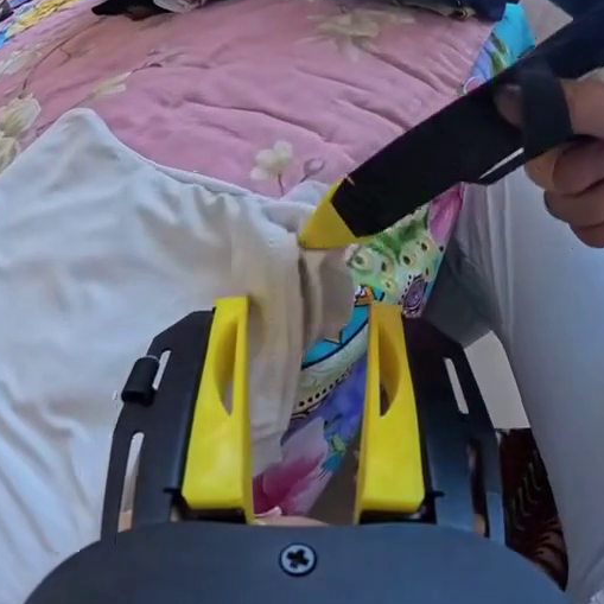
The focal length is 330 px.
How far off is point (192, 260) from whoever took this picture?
About 19.0 centimetres
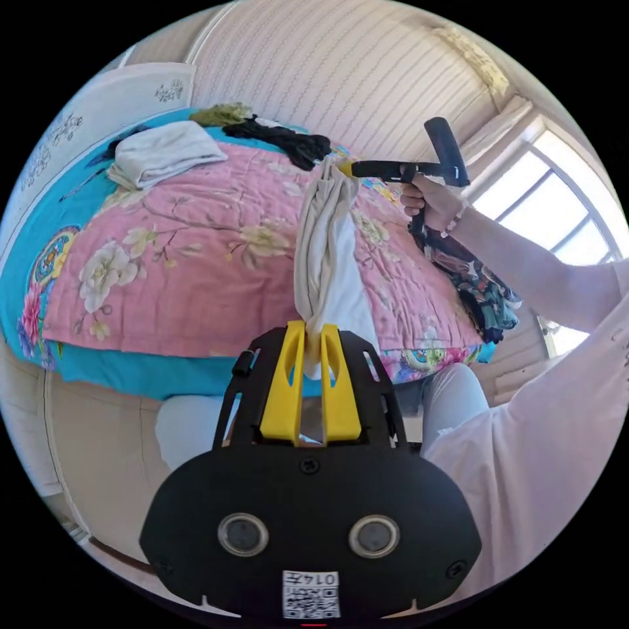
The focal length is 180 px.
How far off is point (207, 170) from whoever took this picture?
About 35.6 centimetres
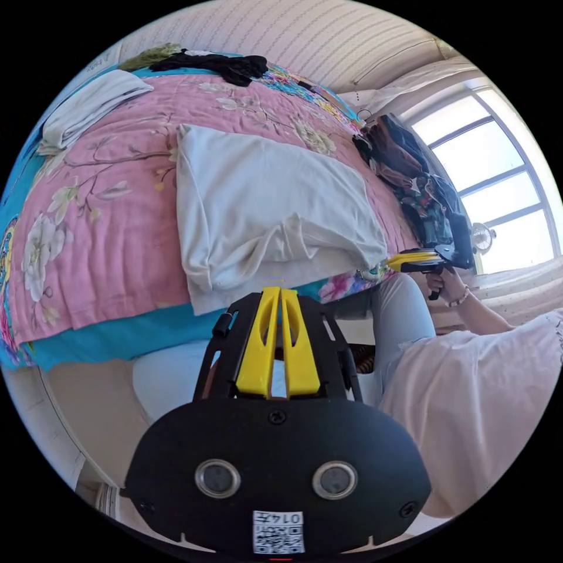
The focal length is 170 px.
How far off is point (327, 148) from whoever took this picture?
About 41.8 centimetres
